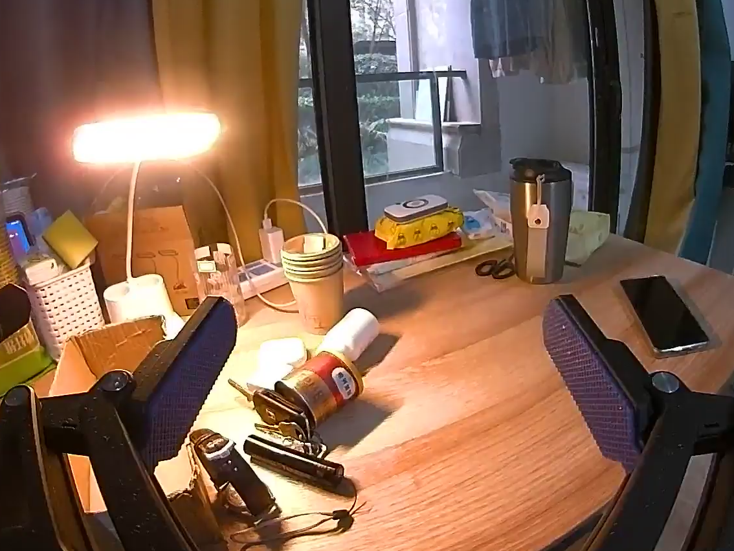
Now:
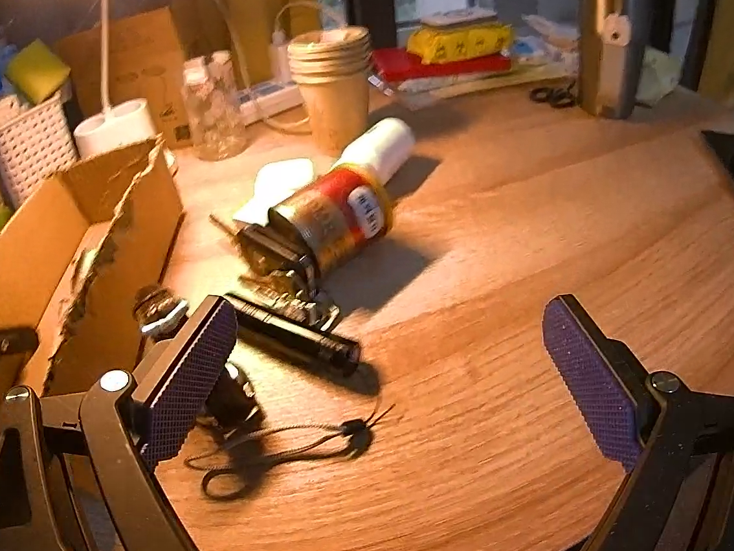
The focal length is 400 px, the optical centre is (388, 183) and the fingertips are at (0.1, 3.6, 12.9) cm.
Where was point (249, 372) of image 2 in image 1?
[269, 485]
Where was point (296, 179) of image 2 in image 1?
[290, 354]
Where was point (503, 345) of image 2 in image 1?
[438, 465]
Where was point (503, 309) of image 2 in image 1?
[439, 443]
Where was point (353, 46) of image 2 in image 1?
[330, 255]
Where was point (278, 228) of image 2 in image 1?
[283, 393]
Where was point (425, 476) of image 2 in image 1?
[386, 541]
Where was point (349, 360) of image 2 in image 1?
[336, 476]
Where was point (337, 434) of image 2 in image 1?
[330, 518]
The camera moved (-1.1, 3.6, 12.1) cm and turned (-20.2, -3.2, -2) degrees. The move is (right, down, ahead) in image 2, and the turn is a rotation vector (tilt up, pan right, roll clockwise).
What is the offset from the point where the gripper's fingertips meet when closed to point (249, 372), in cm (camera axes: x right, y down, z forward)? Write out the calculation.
In image 1: (269, 485)
Lens distortion: too large to triangulate
Estimated depth ≈ 18.5 cm
Right of the camera ≈ -7.4 cm
Down from the camera ≈ 10.0 cm
From the fingertips = (right, down, depth) - fingertips = (-7.4, 10.0, 18.5) - (0.1, 3.6, 12.9) = (-7.5, 6.4, 5.6) cm
If I closed now, would that point be between the fingertips? no
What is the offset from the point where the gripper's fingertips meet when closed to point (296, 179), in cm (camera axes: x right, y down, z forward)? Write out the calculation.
In image 1: (290, 354)
Lens distortion: too large to triangulate
Estimated depth ≈ 31.3 cm
Right of the camera ≈ -7.4 cm
Down from the camera ≈ -0.3 cm
From the fingertips = (right, down, depth) - fingertips = (-7.4, -0.3, 31.3) - (0.1, 3.6, 12.9) = (-7.5, -3.9, 18.4) cm
If I closed now, would that point be between the fingertips? no
